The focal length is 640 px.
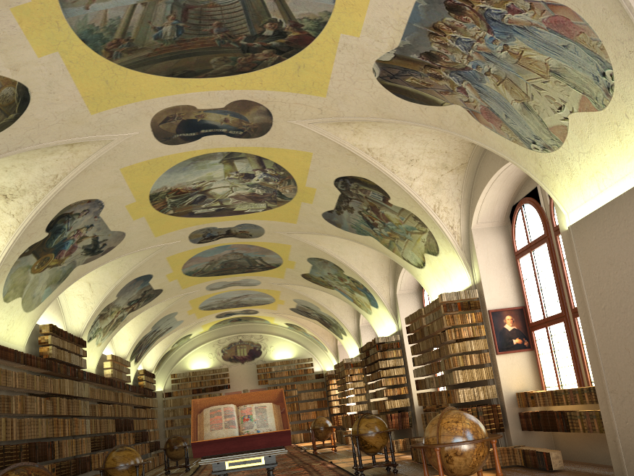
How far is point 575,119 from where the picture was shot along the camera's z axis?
9170mm

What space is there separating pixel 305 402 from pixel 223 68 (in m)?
29.3

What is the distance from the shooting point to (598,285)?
973 centimetres

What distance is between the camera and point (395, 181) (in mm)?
14434

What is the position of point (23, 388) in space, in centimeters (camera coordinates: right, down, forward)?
(-677, 347, 1457)

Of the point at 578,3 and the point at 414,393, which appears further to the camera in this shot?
the point at 414,393

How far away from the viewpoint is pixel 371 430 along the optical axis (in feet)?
48.9

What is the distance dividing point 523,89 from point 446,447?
17.2 ft

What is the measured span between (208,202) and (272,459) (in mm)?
10377

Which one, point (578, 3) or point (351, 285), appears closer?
point (578, 3)

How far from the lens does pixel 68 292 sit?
20528 millimetres

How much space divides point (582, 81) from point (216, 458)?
6.82 m

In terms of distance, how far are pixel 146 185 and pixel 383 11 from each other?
7.97 m

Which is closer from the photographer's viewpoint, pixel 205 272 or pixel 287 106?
pixel 287 106

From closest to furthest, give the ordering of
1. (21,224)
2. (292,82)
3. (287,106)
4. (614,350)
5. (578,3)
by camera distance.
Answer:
(578,3), (614,350), (292,82), (287,106), (21,224)

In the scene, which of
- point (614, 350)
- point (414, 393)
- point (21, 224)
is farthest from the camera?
point (414, 393)

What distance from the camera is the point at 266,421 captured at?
26.7ft

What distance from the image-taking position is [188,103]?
12.1 m

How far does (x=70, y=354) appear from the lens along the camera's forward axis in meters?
18.8

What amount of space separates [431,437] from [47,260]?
10.8 meters

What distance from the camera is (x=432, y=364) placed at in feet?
51.2

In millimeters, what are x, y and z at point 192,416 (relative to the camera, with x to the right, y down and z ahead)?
(-1618, 2321, 8263)

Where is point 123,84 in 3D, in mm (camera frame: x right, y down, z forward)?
(-3281, -2596, 10921)
